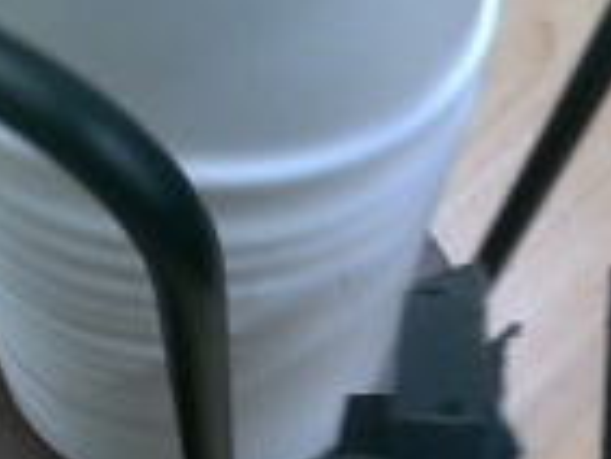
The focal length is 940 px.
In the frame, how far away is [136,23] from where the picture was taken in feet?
0.290

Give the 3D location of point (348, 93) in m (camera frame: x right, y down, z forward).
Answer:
(0.005, -0.014, 0.100)

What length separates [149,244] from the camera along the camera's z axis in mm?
81

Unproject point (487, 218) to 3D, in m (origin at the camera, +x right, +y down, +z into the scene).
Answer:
(0.046, -0.003, 0.237)

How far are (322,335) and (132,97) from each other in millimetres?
53

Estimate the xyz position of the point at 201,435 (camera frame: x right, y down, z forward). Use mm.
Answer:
(-12, 25, 115)

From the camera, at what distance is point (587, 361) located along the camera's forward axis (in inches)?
8.42

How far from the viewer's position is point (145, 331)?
0.411 ft

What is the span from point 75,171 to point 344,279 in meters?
0.055

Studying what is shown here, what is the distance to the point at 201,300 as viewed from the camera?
0.088 metres

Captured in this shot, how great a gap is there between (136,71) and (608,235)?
17.2 cm

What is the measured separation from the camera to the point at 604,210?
241 millimetres

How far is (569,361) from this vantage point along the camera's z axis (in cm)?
21.4

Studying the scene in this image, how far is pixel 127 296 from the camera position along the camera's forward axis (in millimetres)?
118

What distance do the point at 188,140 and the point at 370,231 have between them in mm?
29

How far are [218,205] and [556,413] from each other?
0.422ft

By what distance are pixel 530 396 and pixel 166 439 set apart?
0.091 m

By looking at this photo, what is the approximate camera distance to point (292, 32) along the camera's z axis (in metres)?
0.091
